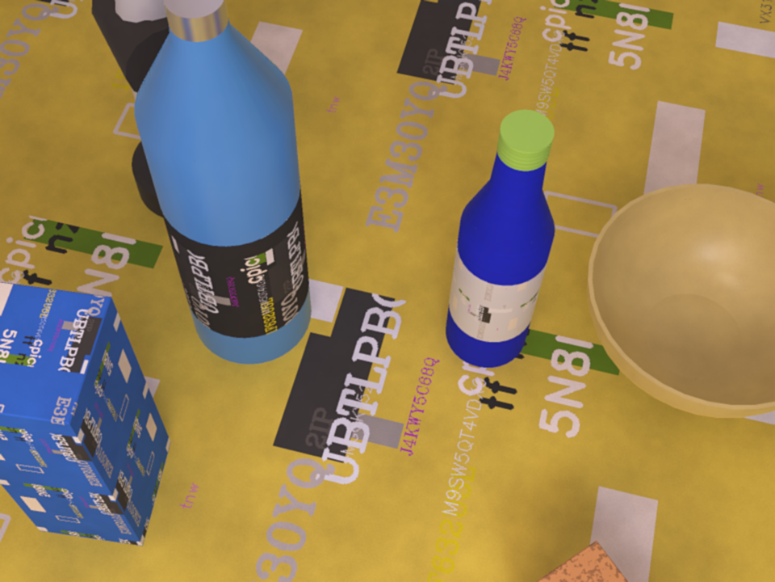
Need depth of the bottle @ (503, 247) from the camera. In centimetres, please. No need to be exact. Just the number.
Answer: 63
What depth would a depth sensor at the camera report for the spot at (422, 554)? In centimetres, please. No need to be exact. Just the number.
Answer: 68
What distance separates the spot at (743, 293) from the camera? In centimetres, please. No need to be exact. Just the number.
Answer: 78
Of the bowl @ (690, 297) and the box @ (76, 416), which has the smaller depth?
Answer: box
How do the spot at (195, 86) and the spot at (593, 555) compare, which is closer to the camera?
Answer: spot at (195, 86)
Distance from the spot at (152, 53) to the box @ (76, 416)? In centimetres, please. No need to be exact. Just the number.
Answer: 26
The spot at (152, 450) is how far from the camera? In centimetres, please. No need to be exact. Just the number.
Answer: 67
